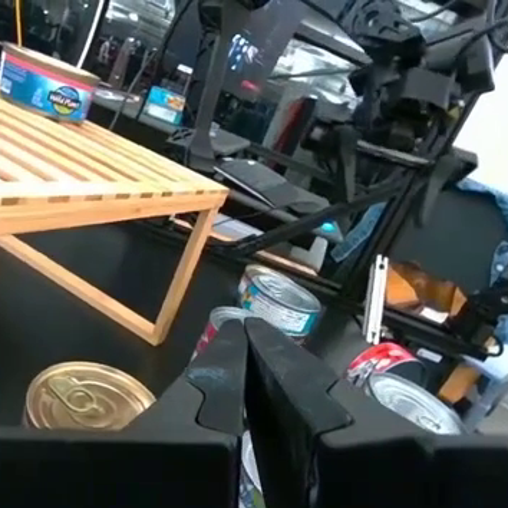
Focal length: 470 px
Prompt: Verify: width of the can seen at x=46, y=85 > 0.7 in?
Response: yes

Prompt: How much is the distance from the small tin seen at x=276, y=300 to the can seen at x=46, y=85? Round it.
Response: 12 in

